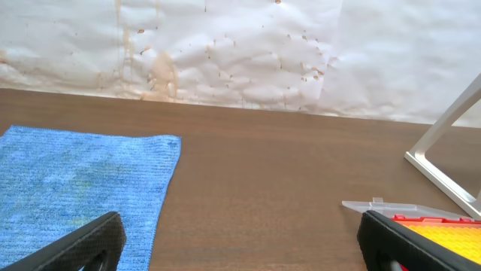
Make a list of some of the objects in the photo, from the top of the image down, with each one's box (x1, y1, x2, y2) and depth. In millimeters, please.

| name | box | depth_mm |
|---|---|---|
| white metal stand | [404, 74, 481, 220] | 371 |
| blue cloth | [0, 126, 181, 271] | 325 |

